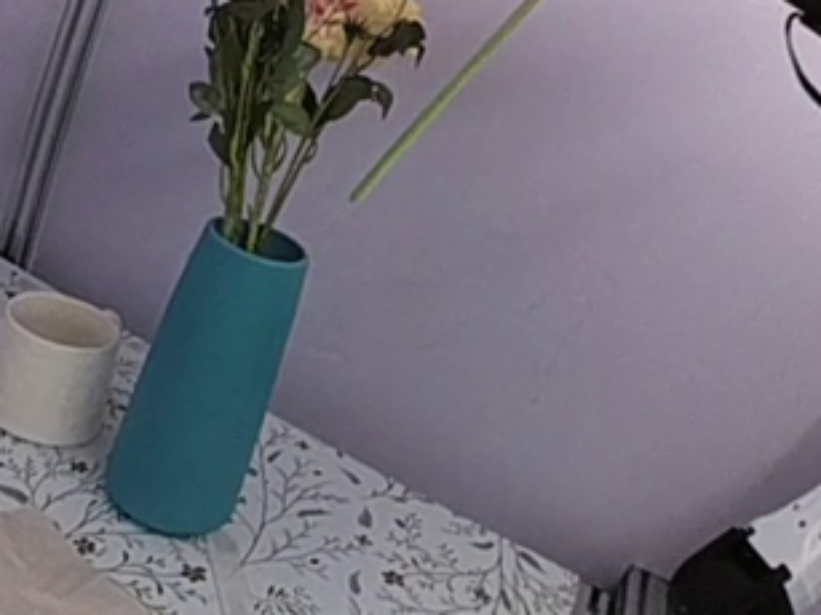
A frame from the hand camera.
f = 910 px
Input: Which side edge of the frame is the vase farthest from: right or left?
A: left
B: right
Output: B
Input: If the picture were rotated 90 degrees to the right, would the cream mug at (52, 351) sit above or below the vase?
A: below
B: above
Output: B
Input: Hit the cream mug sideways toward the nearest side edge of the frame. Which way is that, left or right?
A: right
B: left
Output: B
